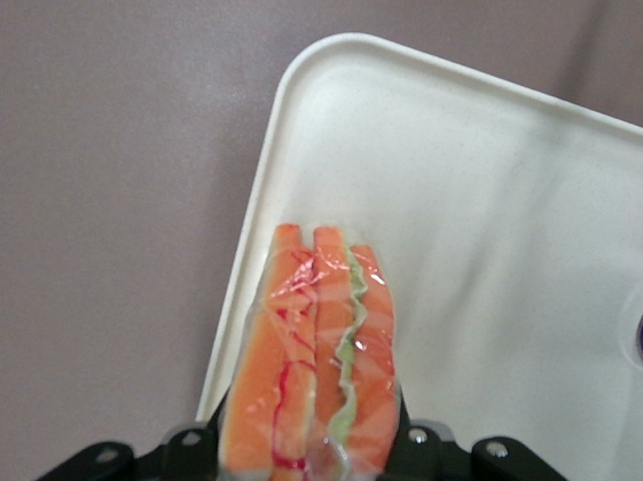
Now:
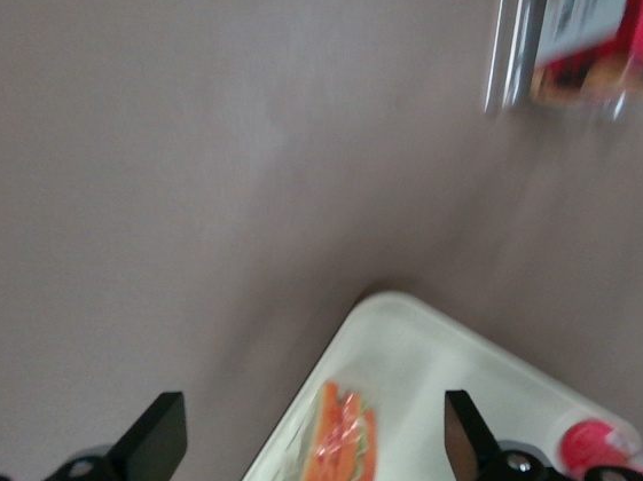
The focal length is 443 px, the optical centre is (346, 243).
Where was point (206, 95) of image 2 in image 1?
out of view
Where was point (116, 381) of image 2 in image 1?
out of view
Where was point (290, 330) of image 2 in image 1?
[203, 154]
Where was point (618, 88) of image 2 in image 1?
out of view
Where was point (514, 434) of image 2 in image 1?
[596, 240]
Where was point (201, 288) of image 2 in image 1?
[38, 118]
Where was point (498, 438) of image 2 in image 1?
[573, 251]
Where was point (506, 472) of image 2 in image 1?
on the gripper
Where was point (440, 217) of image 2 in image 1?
out of view
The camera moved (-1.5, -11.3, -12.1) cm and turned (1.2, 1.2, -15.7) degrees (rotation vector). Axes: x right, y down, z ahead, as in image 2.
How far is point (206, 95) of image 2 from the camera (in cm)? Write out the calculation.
Same point in image 1: out of view, so can't triangulate
Depth by eye ≈ 28.2 cm
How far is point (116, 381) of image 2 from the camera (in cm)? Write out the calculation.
Same point in image 1: out of view, so can't triangulate
Depth by eye ≈ 31.1 cm
